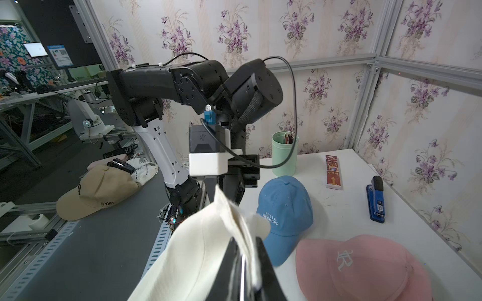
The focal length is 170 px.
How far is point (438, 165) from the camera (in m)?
0.513
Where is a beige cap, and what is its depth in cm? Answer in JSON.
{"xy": [108, 185], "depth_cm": 63.8}
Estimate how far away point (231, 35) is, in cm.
63.2
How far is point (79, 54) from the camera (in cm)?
66.8
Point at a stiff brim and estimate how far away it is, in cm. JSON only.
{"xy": [72, 210], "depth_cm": 64.0}
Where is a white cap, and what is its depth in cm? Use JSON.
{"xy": [179, 277], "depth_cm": 12.2}
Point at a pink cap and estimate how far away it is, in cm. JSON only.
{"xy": [365, 268], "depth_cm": 35.1}
